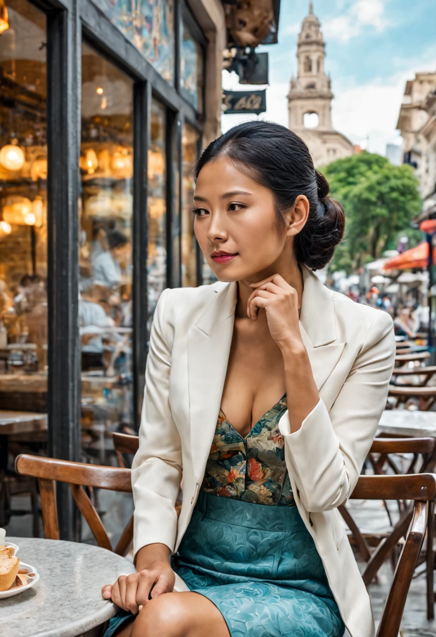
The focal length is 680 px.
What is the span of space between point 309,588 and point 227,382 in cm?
58

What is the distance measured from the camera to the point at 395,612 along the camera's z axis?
66.4 inches

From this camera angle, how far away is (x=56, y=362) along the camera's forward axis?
3523 millimetres

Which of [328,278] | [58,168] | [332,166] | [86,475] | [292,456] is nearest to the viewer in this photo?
[292,456]

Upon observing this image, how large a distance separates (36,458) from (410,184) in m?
41.5

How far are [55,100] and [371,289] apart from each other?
1393 inches

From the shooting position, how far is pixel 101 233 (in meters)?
5.36

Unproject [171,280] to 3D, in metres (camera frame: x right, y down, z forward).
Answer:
(-0.44, -0.36, 6.41)

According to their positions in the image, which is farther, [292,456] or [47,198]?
[47,198]

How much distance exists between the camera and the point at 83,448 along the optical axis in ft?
14.7

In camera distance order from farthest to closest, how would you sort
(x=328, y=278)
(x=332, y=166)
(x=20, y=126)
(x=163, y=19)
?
(x=328, y=278) > (x=332, y=166) > (x=163, y=19) > (x=20, y=126)

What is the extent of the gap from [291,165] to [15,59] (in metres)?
2.91

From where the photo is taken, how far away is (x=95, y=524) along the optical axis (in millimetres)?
2084

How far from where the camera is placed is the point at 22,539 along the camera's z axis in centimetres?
183

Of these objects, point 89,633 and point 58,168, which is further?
point 58,168

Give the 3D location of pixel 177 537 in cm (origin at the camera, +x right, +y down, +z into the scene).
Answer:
(-11, 59, 182)

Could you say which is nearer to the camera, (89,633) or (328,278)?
(89,633)

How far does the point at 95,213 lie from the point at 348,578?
398cm

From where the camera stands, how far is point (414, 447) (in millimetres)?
2617

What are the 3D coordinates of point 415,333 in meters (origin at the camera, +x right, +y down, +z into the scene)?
(4.84, 0.38, 16.62)

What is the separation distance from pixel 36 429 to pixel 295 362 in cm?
258

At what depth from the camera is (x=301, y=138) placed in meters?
1.93

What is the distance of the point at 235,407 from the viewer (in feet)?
6.12
